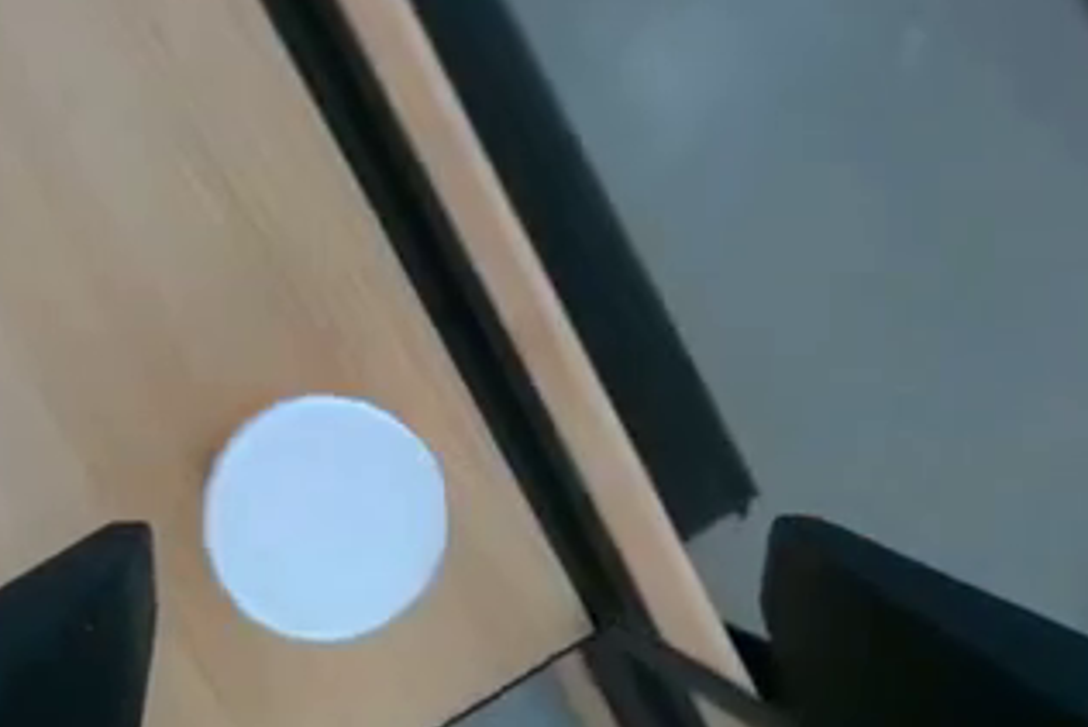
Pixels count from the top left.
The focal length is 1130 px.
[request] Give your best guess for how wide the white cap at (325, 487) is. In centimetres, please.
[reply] 4 centimeters.
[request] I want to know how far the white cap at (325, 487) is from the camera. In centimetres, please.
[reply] 21 centimeters.
